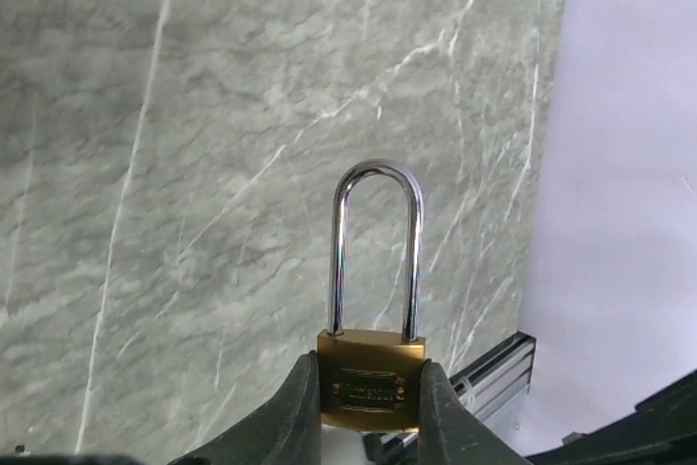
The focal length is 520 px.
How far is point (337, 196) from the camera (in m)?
0.135
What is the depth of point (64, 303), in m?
0.247
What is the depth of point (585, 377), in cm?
68.1
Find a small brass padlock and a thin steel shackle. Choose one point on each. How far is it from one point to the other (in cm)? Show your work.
Small brass padlock: pixel (371, 368), depth ≈ 14.1 cm
Thin steel shackle: pixel (368, 168), depth ≈ 13.4 cm
Offset across the image ≈ 5.2 cm
Depth offset = 14.1 - 13.4 = 0.7 cm
Total distance = √(offset across the image² + depth offset²) = √(5.2² + 0.7²) = 5.2 cm
